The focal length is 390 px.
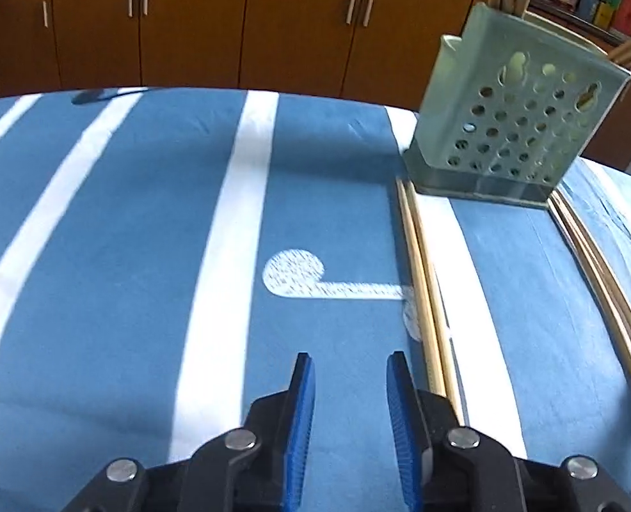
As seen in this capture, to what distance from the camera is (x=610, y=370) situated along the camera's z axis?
186 mm

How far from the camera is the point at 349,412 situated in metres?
0.158

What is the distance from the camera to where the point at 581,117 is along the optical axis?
22.2 cm

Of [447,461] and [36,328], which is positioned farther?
[36,328]

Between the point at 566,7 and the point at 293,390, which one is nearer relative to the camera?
the point at 293,390

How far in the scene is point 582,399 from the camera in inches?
6.74

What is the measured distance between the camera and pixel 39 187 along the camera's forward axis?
0.227m

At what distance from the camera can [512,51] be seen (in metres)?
0.186

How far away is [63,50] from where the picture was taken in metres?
1.114

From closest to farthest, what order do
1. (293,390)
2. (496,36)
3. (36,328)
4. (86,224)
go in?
(293,390) < (36,328) < (496,36) < (86,224)

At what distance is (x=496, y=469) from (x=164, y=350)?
0.146 meters

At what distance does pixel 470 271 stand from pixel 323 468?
0.483 feet

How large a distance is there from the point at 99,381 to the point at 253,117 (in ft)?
0.791

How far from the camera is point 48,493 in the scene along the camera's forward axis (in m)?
0.110

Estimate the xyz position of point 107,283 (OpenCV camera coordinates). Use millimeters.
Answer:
(-109, 13, 185)

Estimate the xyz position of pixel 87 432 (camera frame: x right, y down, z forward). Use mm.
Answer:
(-97, 72, 132)

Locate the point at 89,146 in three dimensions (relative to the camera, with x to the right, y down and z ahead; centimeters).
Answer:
(-17.8, -8.6, 26.3)

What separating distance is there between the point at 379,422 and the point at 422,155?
191 mm

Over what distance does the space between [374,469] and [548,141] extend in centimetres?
24.5

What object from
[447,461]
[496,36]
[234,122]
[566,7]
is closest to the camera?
[447,461]

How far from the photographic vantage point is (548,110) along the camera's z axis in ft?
0.731

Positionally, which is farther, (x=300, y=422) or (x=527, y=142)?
(x=527, y=142)

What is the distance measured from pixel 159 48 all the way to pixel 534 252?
138.6 centimetres
